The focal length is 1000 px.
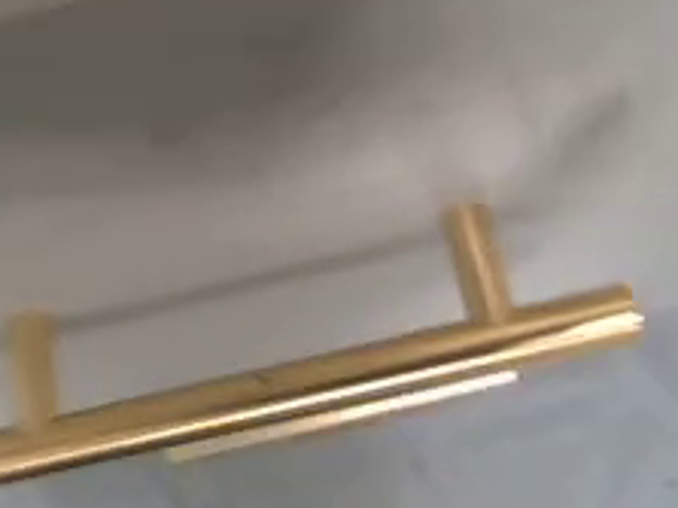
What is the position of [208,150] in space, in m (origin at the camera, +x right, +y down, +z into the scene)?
(-0.022, -0.017, 0.165)

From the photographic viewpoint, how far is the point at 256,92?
152 mm

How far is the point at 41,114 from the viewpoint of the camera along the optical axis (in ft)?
0.480

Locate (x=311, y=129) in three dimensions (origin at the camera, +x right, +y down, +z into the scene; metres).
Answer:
(-0.005, -0.021, 0.166)

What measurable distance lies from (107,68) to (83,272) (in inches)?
2.52

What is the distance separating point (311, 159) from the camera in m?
0.175

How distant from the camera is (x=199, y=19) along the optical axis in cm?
13.4

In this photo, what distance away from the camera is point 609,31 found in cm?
16.0

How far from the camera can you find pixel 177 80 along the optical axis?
146mm

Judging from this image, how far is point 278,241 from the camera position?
20.0 cm

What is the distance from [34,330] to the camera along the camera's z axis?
0.684 ft

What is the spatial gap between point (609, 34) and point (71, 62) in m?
0.085

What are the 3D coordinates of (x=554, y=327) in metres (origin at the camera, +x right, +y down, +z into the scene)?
(0.040, 0.013, 0.191)

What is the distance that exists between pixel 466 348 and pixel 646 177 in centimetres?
5.5

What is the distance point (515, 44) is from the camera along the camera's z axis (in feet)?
0.516
